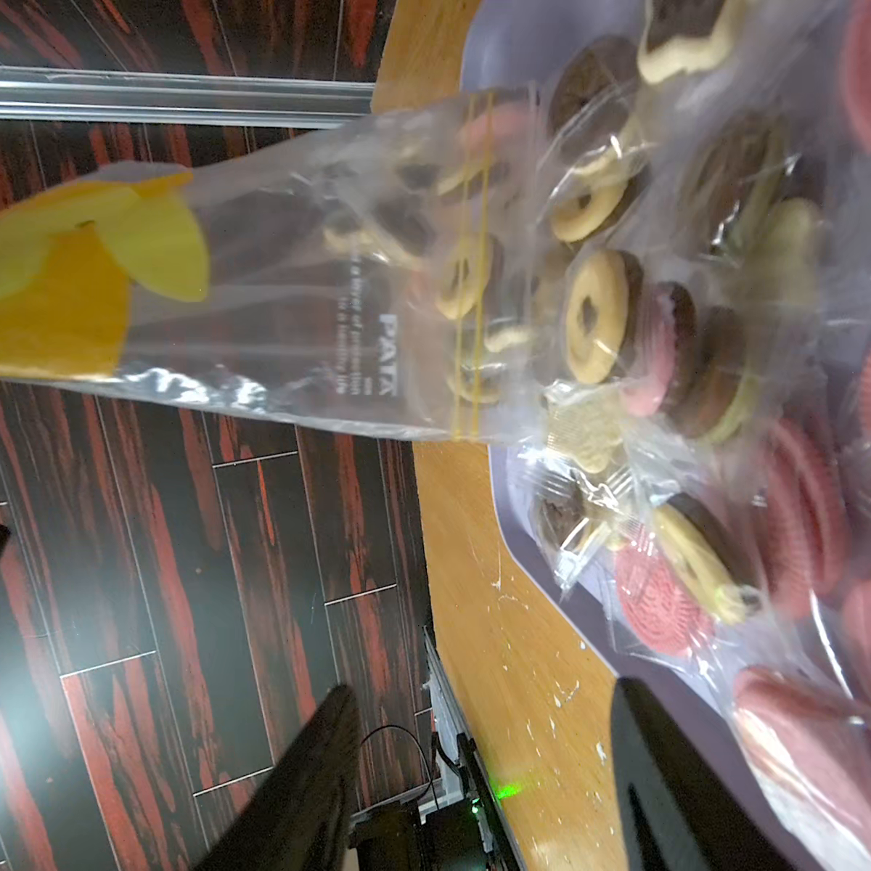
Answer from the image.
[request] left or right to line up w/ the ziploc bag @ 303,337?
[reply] left
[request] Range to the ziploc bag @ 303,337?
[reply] 5 inches
